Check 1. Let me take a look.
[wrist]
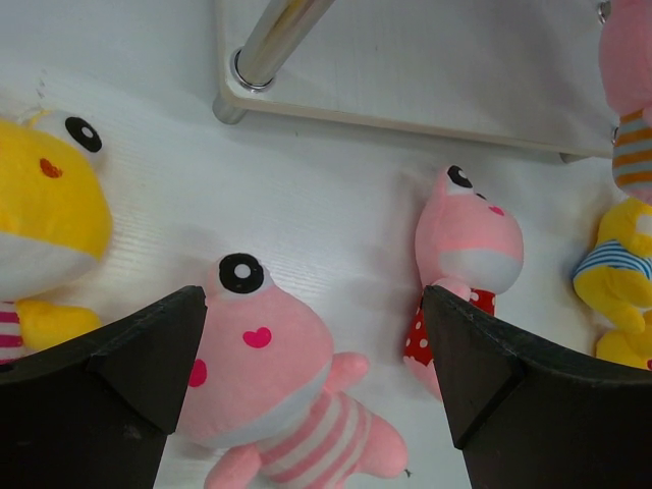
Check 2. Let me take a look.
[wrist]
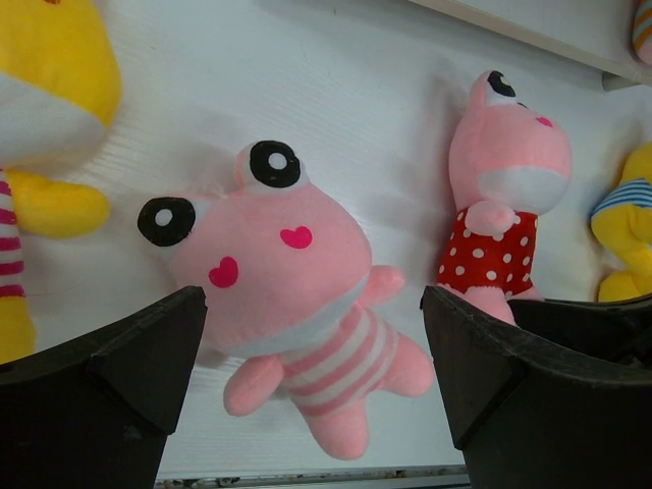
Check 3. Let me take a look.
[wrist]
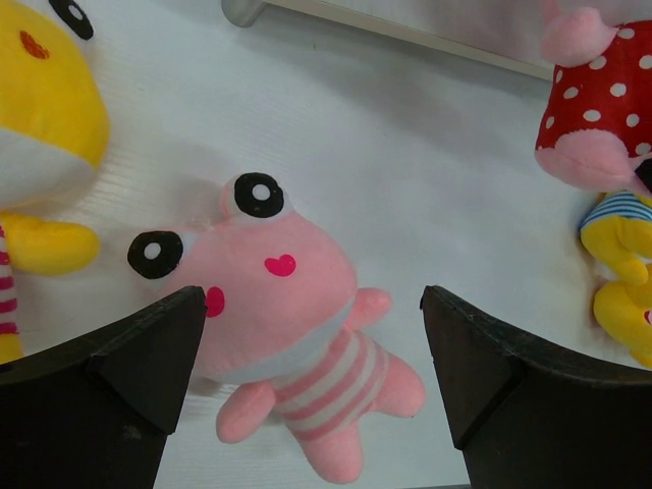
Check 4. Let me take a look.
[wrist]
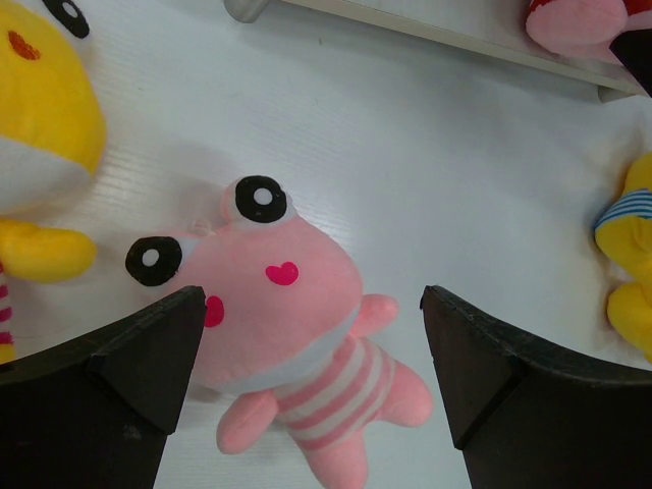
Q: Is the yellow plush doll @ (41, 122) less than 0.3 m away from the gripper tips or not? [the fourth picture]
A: yep
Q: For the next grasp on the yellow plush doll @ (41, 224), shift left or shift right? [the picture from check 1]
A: left
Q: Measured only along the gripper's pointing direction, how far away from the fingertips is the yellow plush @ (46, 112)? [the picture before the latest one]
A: 0.064 m
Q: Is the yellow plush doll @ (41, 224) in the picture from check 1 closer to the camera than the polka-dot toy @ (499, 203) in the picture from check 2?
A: yep
